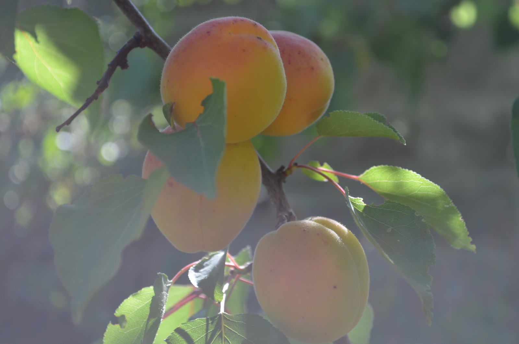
Set the gripper width for the apricot @ (231, 65): how wide is it? -> ~4.6 centimeters.
Give an estimate of the overall length of the tree branch @ (109, 73). -> ~5.5 centimeters.
ok so the apricot @ (231, 65) and the tree branch @ (109, 73), which one is further away from the camera in this shot -> The tree branch.
What distance is the green leaf @ (100, 232) from the camera at? -> ~18.2 centimeters.
What distance separates the green leaf @ (100, 232) from the tree branch @ (109, 73)? -> ~8.0 centimeters.
